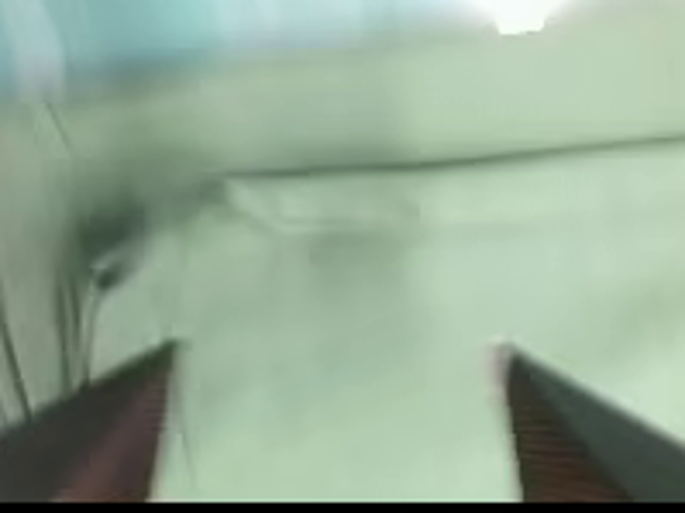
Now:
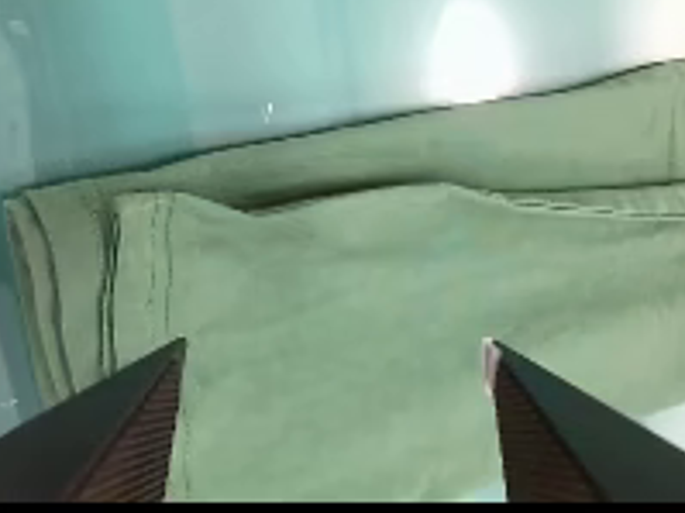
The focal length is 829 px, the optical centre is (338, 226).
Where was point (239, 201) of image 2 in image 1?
moved
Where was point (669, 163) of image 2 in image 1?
out of view
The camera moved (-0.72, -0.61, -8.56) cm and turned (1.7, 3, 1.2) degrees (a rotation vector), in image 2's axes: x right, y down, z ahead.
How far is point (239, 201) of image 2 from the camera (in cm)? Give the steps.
Same point in image 1: it moved, so can't triangulate
Depth by eye: about 29.9 cm
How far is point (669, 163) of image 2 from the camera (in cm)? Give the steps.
Same point in image 1: out of view, so can't triangulate
Depth by eye: about 40.6 cm
